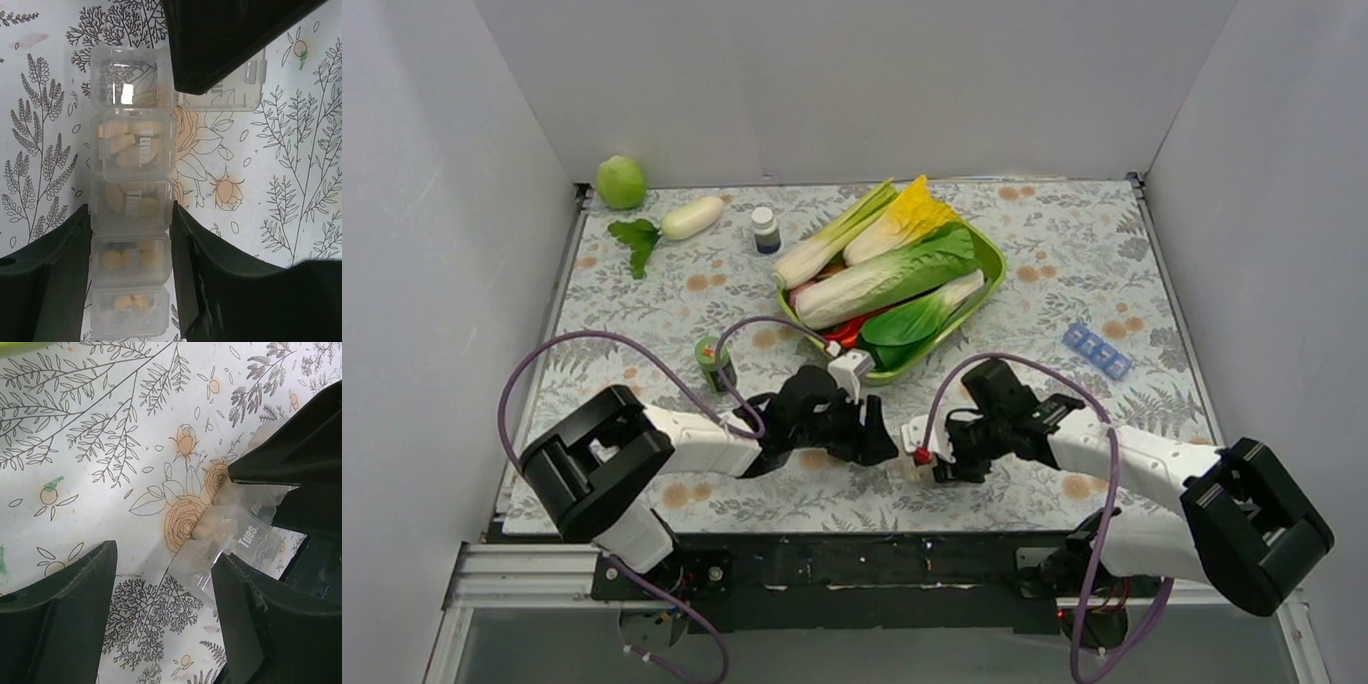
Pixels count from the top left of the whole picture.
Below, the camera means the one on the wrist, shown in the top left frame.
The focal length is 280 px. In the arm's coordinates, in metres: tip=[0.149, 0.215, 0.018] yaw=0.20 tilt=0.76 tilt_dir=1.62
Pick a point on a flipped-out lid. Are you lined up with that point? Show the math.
Flipped-out lid: pixel (220, 100)
Spot straight below the gripper: (132, 209)
Gap right in the image ≈ 0.049 m
Gap up in the image ≈ 0.059 m
Image right, in the arm's axes = (cos(yaw), sin(yaw)) = (cos(0.20), sin(0.20)) = (0.980, 0.199)
Image up, in the arm's axes = (-sin(yaw), cos(yaw)) = (-0.199, 0.980)
Move = gap right · image right + gap up · image up = 0.049 · (0.980, 0.199) + 0.059 · (-0.199, 0.980) = (0.036, 0.068) m
Goal = tip + move = (0.149, 0.215) + (0.036, 0.068) = (0.185, 0.283) m
Distance to move = √(0.036² + 0.068²) = 0.077 m
Lined up (within 0.02 m)? 0.077 ≥ 0.02, so no
